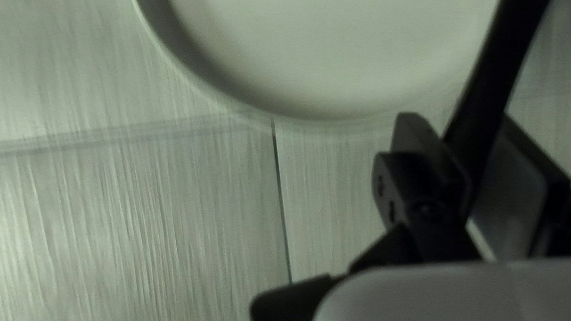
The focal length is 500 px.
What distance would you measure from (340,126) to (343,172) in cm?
3.2

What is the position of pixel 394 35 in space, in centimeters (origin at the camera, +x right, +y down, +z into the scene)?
(7.0, -8.1, 33.1)

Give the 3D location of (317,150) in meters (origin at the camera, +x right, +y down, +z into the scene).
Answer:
(0.021, -0.006, 0.337)

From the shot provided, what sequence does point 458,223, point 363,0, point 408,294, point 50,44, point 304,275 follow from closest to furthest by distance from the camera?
point 408,294
point 458,223
point 50,44
point 363,0
point 304,275

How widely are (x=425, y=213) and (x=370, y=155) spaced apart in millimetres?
225

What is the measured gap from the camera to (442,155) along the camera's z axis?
0.442 ft

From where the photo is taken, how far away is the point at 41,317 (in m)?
0.325

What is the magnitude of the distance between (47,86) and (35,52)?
0.022 meters

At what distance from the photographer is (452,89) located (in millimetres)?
339

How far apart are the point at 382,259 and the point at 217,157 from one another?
8.95 inches

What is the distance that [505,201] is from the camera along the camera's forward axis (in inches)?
5.59

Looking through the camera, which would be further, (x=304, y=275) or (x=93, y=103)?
(x=304, y=275)

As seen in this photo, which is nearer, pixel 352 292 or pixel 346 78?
pixel 352 292

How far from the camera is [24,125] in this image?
30.7 cm

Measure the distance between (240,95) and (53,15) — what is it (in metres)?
0.125

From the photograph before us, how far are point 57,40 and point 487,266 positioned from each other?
0.293 metres

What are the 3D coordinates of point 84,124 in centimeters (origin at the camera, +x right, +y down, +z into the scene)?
(-12.7, -2.2, 31.2)

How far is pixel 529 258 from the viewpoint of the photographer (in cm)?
13.4

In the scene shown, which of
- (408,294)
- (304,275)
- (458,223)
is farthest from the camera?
(304,275)

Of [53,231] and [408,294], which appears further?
[53,231]

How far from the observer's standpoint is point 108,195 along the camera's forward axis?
32.0cm

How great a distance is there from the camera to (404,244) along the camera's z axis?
0.375ft

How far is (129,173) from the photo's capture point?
1.051ft
